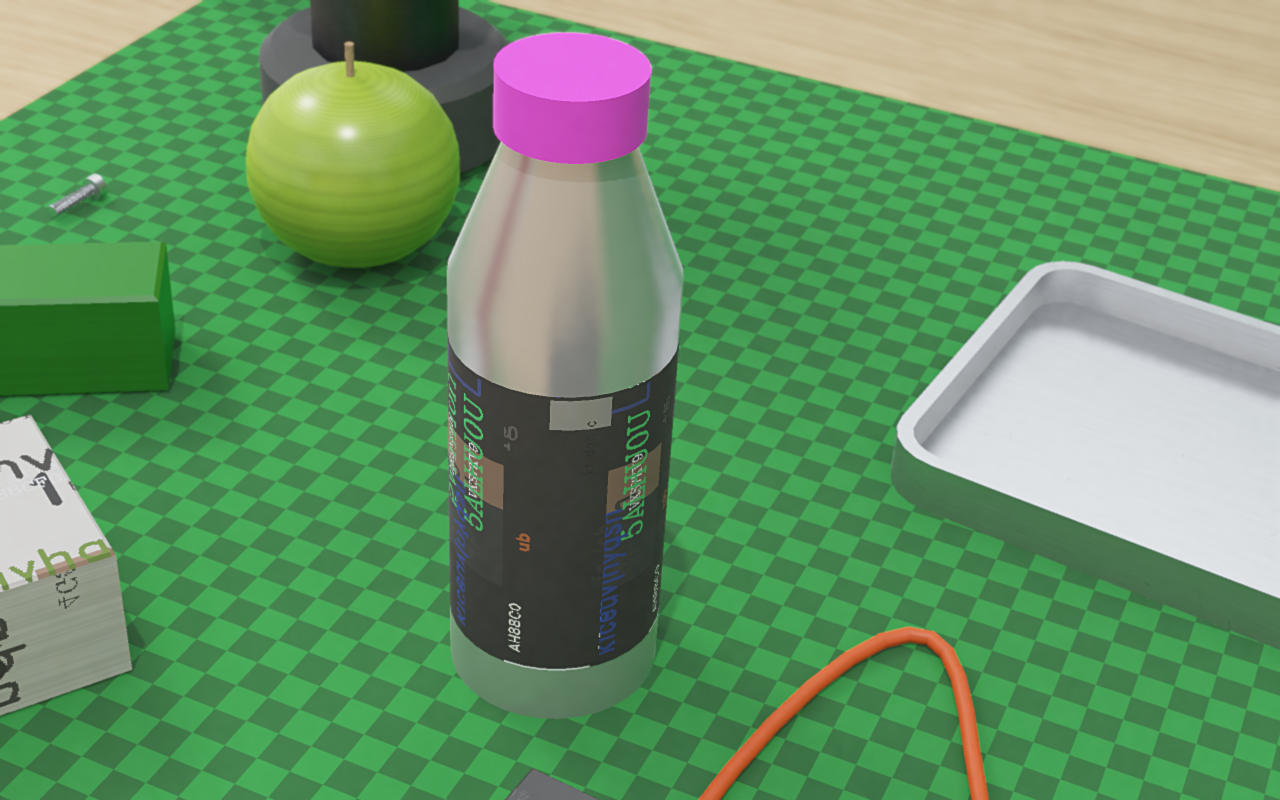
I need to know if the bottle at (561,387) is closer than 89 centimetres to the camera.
Yes.
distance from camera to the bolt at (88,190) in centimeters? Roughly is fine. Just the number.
60
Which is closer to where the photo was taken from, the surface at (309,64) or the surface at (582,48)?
surface at (582,48)
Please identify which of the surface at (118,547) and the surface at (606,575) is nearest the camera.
surface at (606,575)
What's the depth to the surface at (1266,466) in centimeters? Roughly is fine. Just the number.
52
